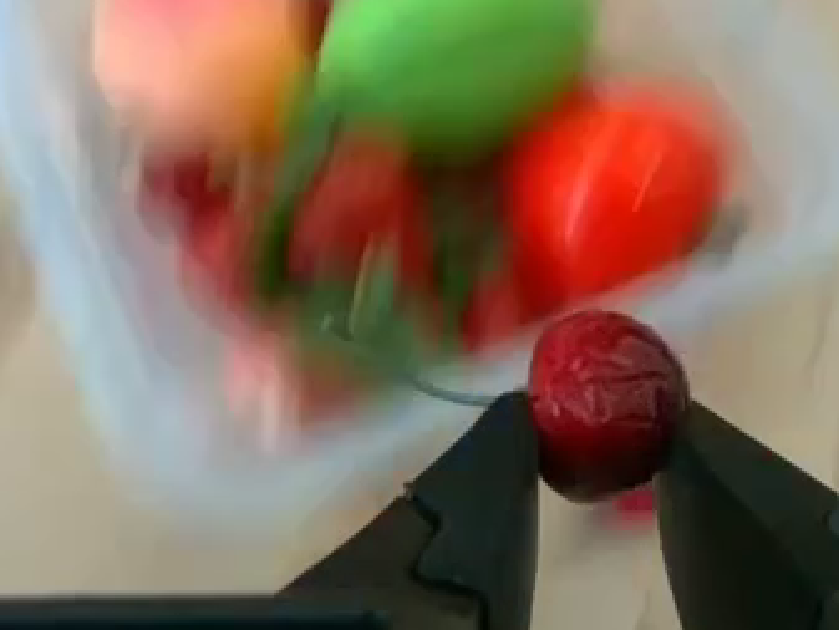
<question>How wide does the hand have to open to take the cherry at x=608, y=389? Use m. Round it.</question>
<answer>0.02</answer>
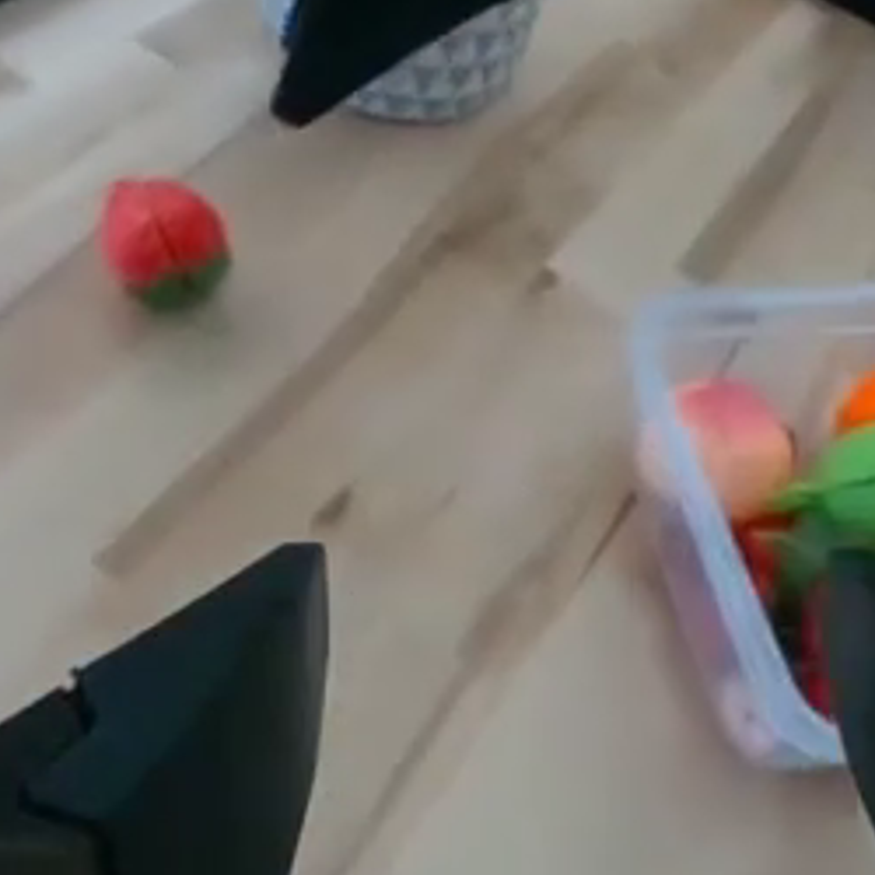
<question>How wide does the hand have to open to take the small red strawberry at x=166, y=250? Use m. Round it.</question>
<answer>0.04</answer>
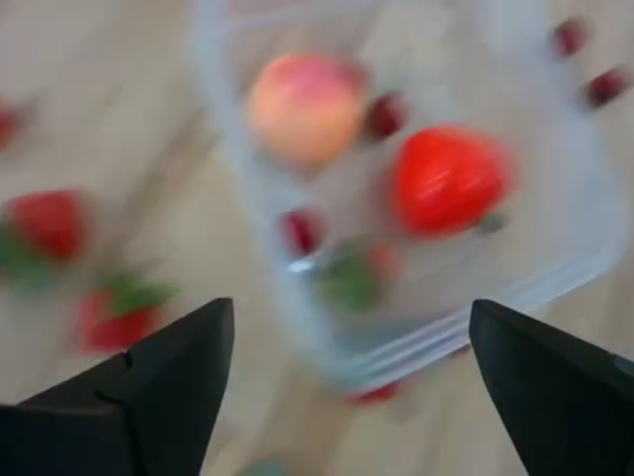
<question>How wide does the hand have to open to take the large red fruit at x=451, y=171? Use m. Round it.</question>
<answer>0.06</answer>
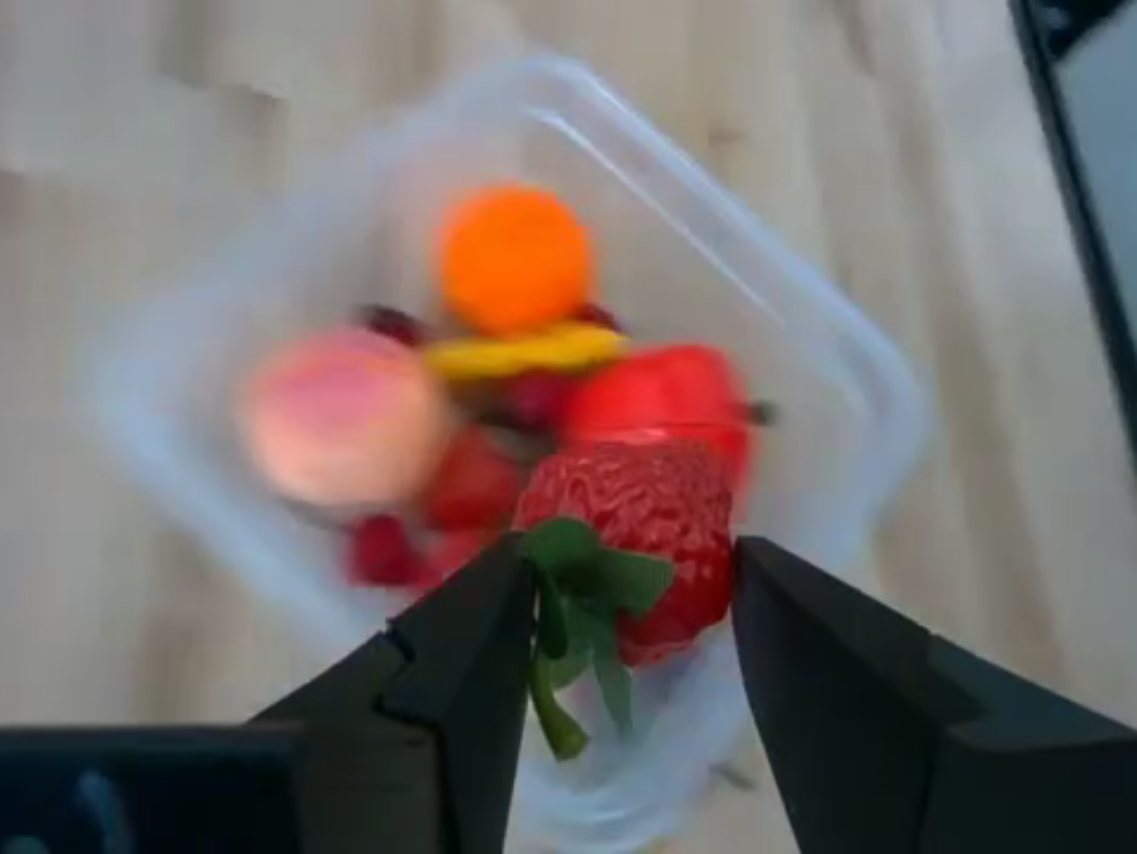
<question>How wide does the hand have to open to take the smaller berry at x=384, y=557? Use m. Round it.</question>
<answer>0.02</answer>
